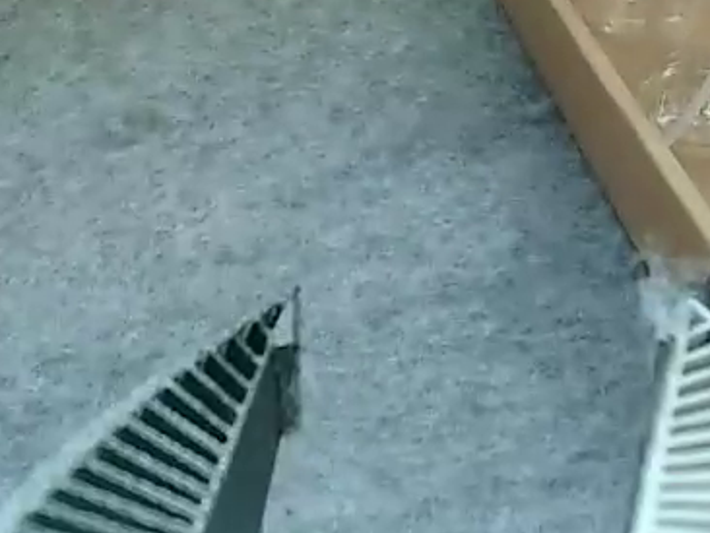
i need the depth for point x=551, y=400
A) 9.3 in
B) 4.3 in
A
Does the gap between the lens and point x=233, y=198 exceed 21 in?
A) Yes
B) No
B
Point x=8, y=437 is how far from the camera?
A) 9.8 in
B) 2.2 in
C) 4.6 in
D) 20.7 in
A
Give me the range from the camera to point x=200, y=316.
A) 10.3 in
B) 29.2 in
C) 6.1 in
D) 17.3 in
A
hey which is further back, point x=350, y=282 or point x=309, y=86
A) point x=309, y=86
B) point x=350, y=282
A
